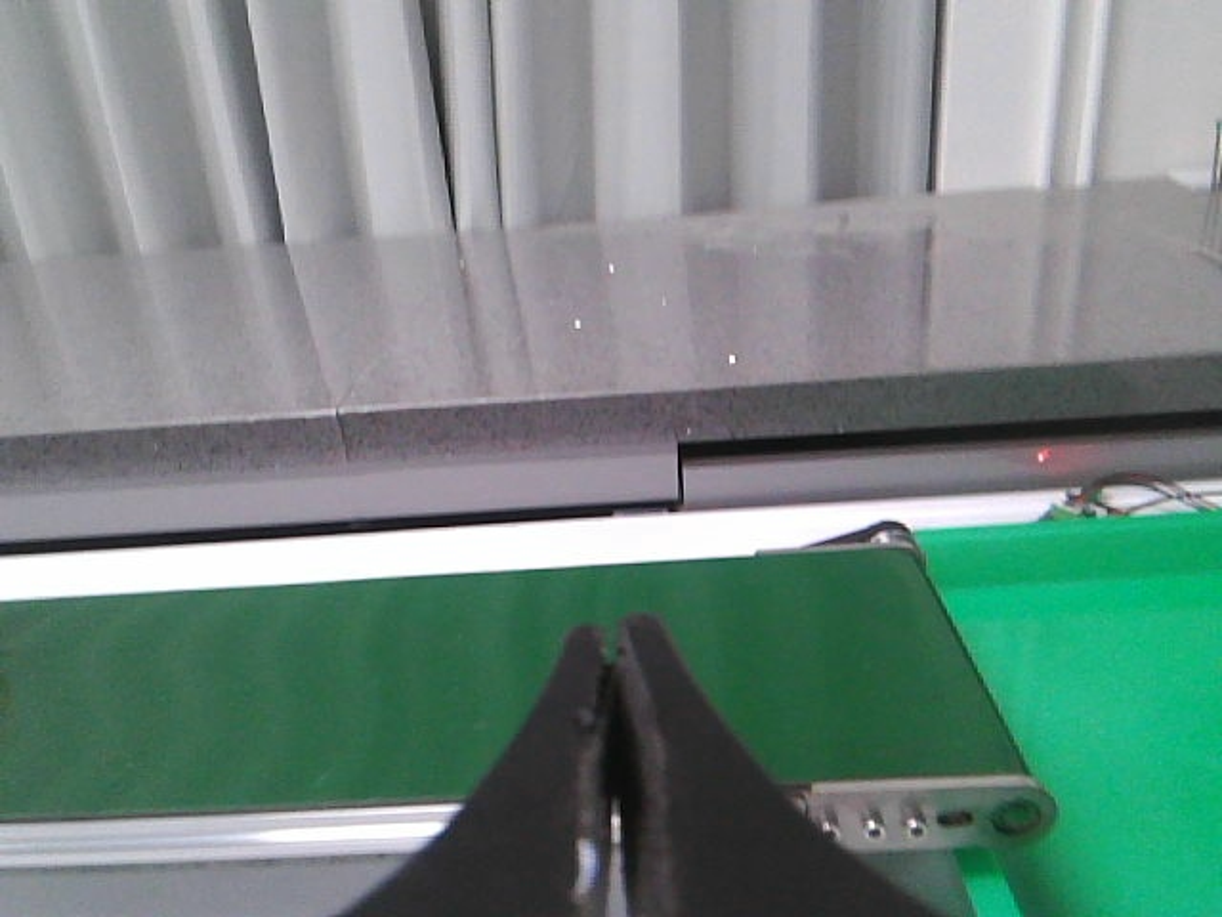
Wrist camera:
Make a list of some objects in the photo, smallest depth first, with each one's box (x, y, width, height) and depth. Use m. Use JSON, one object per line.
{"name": "dark green board", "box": [0, 548, 1022, 272], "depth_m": 0.379}
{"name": "white curtain", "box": [934, 0, 288, 191], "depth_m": 1.110}
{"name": "white curtain", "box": [0, 0, 936, 260], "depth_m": 1.184}

